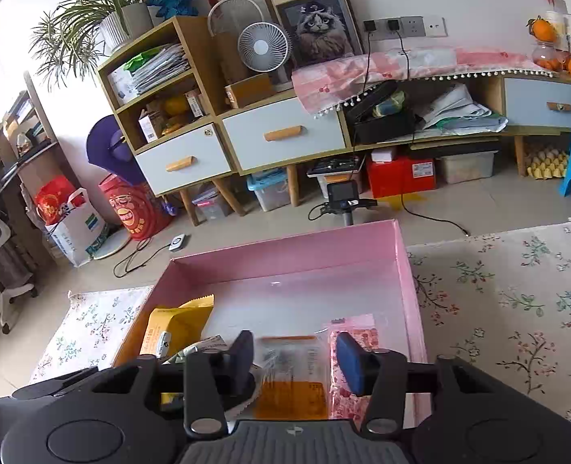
Input: Is the camera closer to the surface at (123, 273) than to the surface at (314, 370)?
Output: No.
Input: Tell me the distance from the viewpoint to the surface at (127, 118). Report lengths in mm.
Output: 990 mm.
Input: From where the camera stands, is the surface at (171, 325) or the surface at (166, 128) closer?
Output: The surface at (171, 325).
Input: does the surface at (475, 346) sit closer to the lens than the surface at (412, 375) does
Output: No.
Input: Length of the straight line joining the surface at (127, 118) and the surface at (314, 370)? Report lengths in mm.
Output: 1155 mm.
